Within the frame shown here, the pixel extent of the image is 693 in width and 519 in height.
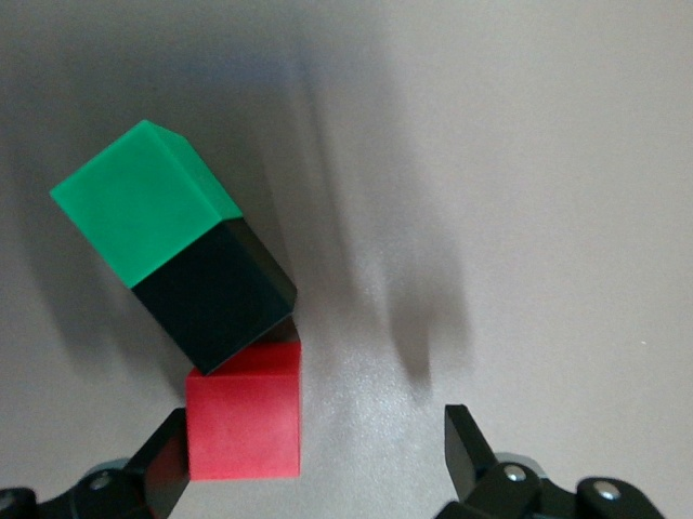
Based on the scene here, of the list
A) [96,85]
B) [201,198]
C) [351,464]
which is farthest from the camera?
[351,464]

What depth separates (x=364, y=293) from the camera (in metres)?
0.16

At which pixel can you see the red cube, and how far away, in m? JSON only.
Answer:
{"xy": [244, 423], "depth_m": 0.129}

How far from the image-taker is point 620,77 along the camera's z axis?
0.16 m

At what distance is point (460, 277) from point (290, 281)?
6.6 centimetres

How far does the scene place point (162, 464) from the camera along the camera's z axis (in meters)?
0.12

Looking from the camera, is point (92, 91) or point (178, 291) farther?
point (92, 91)

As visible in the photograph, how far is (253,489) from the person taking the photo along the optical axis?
16.8 cm

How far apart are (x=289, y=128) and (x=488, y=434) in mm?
146

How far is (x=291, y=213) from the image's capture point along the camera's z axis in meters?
0.16

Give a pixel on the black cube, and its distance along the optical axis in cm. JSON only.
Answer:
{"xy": [217, 297], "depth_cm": 12.2}

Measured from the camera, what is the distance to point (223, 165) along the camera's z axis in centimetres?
15.3

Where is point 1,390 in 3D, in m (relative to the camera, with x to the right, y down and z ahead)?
(-0.130, 0.049, 0.156)

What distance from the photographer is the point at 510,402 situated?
0.17 meters

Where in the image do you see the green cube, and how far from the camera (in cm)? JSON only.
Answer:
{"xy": [141, 207], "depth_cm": 11.7}

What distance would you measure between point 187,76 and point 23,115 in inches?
2.32

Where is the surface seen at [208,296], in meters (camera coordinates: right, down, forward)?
(-0.041, 0.010, 0.122)

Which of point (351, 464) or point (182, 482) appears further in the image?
point (351, 464)

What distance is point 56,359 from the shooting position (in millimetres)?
156

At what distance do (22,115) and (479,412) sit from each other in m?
0.20
